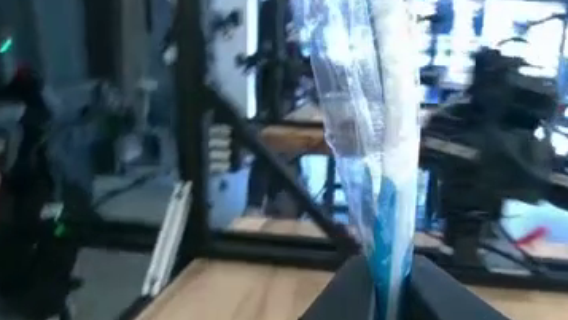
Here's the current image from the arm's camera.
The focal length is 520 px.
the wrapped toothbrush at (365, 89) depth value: 0.096 metres
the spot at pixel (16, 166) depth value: 0.735 metres
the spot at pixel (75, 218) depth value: 0.786 metres
